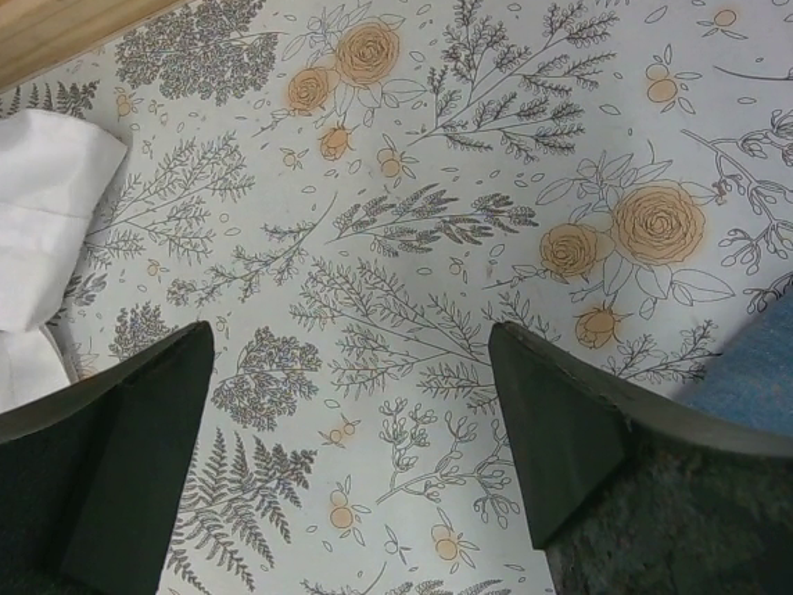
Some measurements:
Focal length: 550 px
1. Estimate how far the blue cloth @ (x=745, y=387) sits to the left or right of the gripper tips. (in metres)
right 0.159
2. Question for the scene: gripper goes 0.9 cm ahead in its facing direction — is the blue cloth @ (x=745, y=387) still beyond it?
yep
